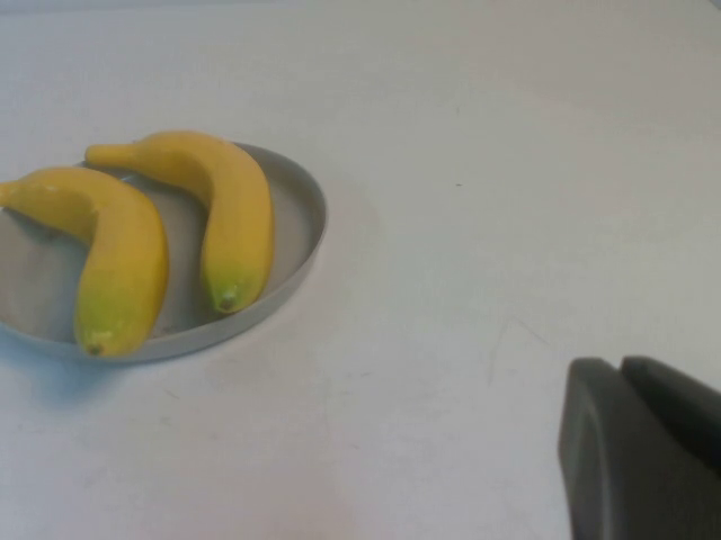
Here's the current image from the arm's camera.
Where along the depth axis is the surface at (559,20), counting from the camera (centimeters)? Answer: 63.5
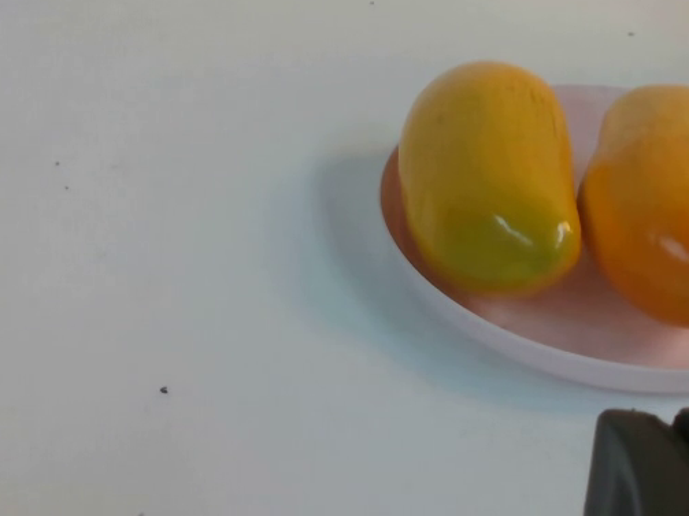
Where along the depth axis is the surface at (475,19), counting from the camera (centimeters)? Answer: 49.8
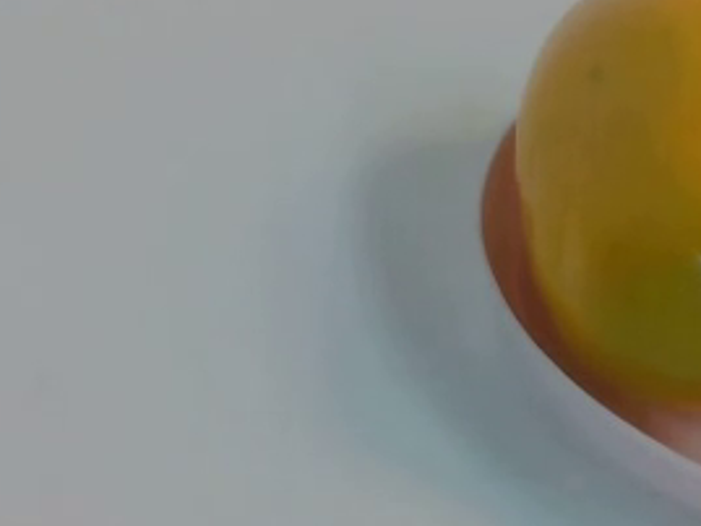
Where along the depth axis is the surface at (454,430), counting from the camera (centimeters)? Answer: 31.0
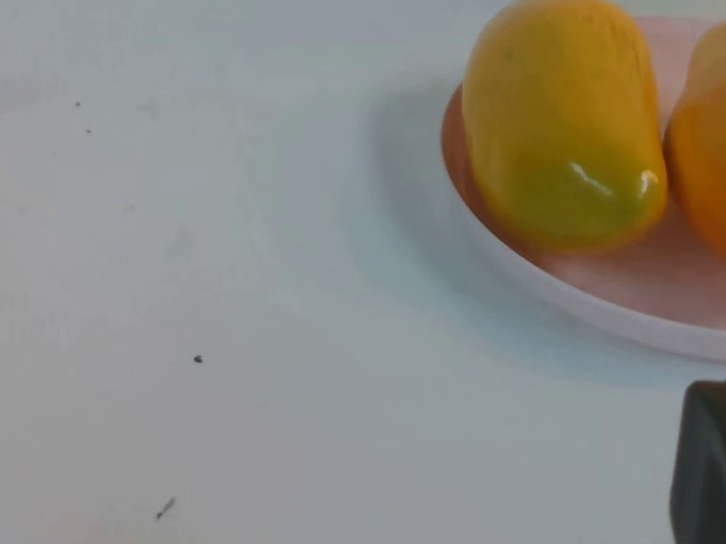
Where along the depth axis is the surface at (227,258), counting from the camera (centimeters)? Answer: 32.1
